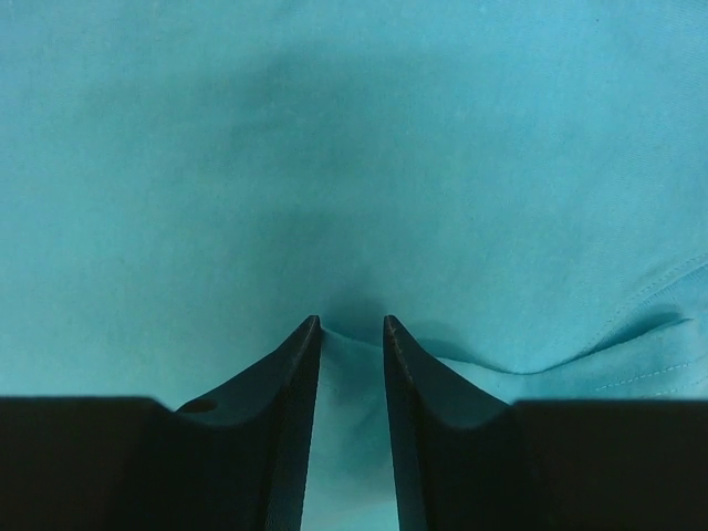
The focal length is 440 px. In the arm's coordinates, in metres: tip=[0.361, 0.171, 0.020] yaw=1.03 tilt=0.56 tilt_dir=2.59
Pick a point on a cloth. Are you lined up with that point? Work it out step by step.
Cloth: pixel (480, 172)
Going straight down, the gripper lands at: (350, 318)
Gap right in the image: about 0.042 m
Gap up in the image: about 0.051 m
Image right, in the arm's axes = (cos(yaw), sin(yaw)) = (cos(1.03), sin(1.03)) = (0.515, 0.857)
Image up, in the arm's axes = (-sin(yaw), cos(yaw)) = (-0.857, 0.515)
Move = gap right * image right + gap up * image up = 0.042 * (0.515, 0.857) + 0.051 * (-0.857, 0.515) = (-0.022, 0.062) m
Goal = tip + move = (0.361, 0.171) + (-0.022, 0.062) = (0.339, 0.233) m
Length of the move = sqrt((-0.022)^2 + 0.062^2) = 0.066 m
Lined up (within 0.02 m)? 0.066 >= 0.02, so no
